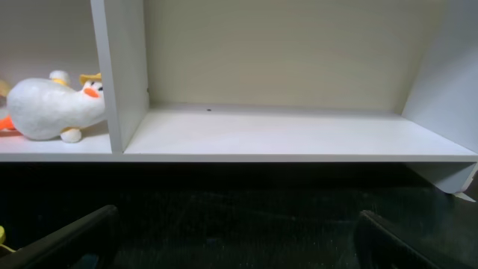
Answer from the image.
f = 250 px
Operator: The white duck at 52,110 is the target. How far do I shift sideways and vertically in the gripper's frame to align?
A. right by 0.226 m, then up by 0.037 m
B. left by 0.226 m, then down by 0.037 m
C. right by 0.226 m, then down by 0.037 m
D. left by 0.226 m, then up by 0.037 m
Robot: B
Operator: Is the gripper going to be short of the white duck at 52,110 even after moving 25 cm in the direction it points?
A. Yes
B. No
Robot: B
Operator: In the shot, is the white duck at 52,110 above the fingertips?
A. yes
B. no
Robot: A
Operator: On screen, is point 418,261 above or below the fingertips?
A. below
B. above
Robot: A
